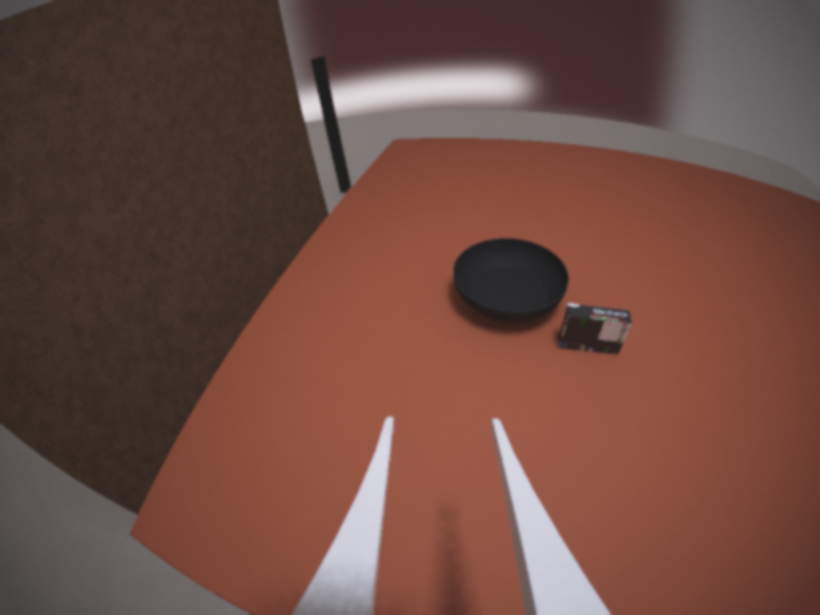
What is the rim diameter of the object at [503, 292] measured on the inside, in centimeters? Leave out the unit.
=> 9.7
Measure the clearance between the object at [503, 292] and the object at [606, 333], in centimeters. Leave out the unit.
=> 1.1
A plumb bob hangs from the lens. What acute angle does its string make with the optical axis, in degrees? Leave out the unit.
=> 46
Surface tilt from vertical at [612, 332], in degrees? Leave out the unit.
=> 0
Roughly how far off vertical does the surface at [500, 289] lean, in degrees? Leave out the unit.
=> 90
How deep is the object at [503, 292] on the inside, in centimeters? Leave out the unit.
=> 2.4
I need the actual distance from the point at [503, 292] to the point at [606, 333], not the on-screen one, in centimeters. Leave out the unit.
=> 9.9
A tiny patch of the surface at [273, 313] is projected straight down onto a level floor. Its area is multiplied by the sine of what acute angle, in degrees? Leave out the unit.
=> 90
